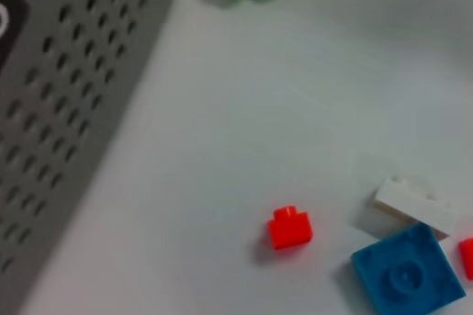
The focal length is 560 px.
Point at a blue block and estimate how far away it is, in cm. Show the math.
Location: (407, 275)
Endpoints: (368, 294), (445, 257)
Size in pixels = sqrt((445 - 368)^2 + (294 - 257)^2) = 85 px
Actual size: about 3.2 cm
Depth = focal length * actual size / size in pixels = 560 * 3.2 / 85 = 21.1 cm
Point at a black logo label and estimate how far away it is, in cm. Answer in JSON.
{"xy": [8, 5], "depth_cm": 13.3}
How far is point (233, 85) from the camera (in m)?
0.239
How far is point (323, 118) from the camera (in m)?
0.236
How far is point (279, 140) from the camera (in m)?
0.234
